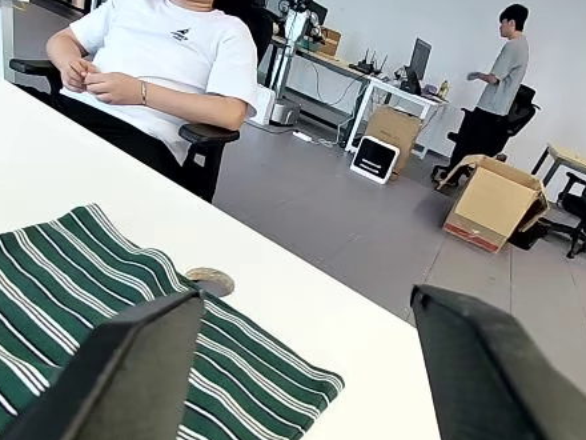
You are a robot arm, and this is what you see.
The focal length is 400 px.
closer: the surface at (105, 47) or the surface at (184, 331): the surface at (184, 331)
the surface at (51, 127) to the surface at (245, 87) dist: 0.646 meters
camera-to-surface at (51, 127) distance: 0.601 meters
the surface at (79, 166) depth (from camera): 0.527 meters
